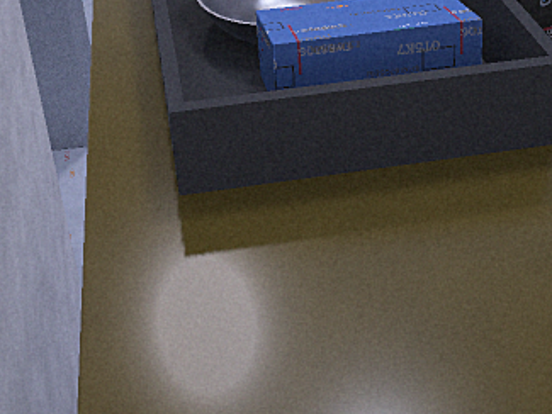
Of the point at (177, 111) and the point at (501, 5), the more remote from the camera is the point at (501, 5).
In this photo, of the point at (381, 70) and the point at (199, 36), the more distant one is the point at (199, 36).
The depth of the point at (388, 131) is 69 centimetres.
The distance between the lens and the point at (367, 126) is 69 centimetres.
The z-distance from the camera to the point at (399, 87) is 67 centimetres.
